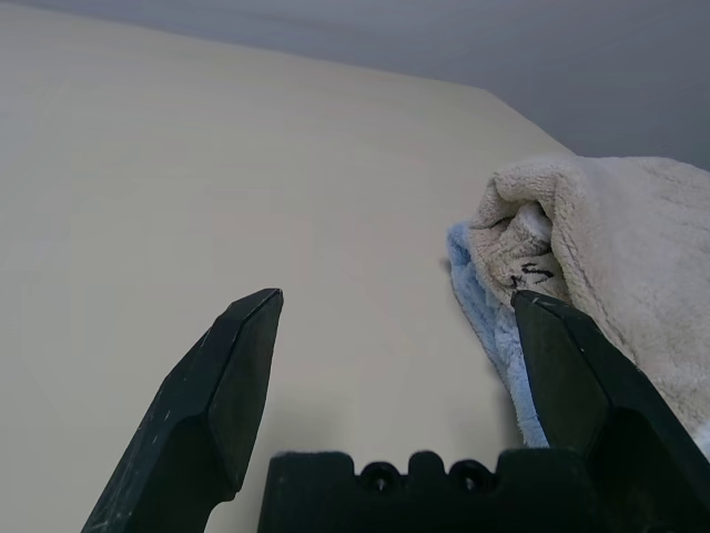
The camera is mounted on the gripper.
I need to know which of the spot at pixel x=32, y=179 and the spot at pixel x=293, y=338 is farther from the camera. spot at pixel x=32, y=179
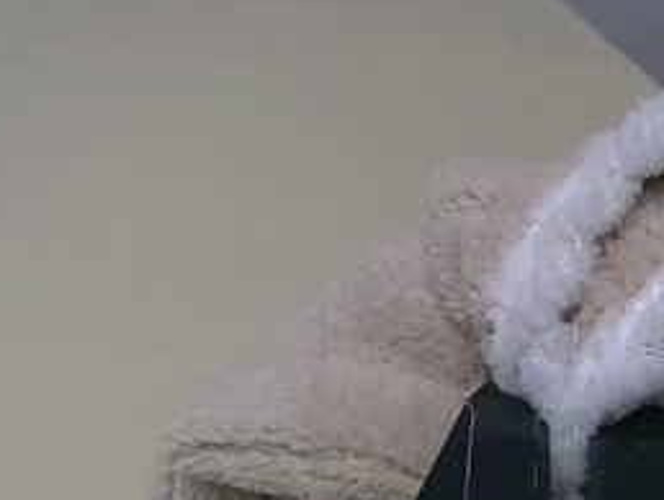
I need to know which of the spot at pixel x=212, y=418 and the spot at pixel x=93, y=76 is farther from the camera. spot at pixel x=93, y=76
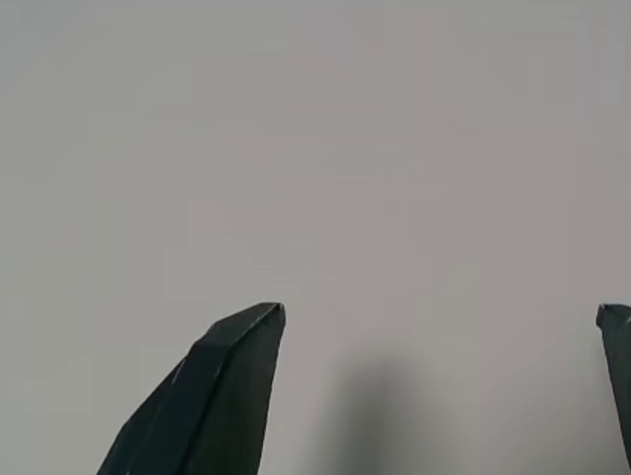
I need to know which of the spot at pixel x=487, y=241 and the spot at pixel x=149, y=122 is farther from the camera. spot at pixel x=149, y=122
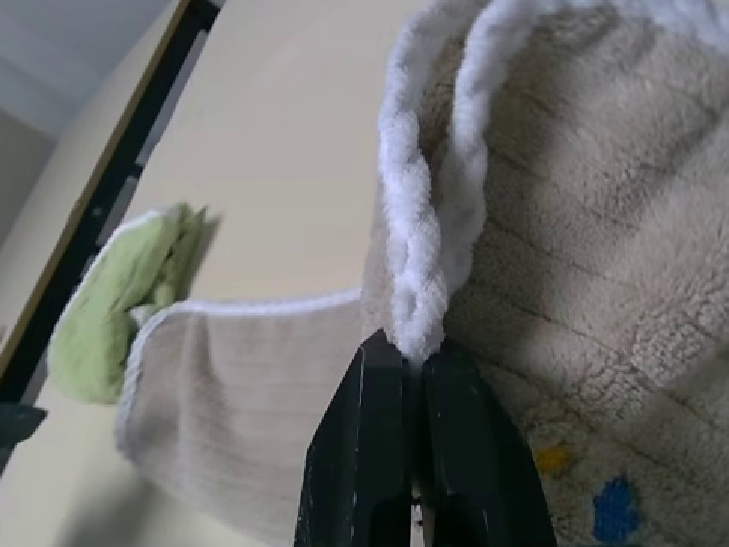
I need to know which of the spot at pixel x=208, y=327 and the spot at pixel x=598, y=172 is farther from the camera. spot at pixel x=208, y=327
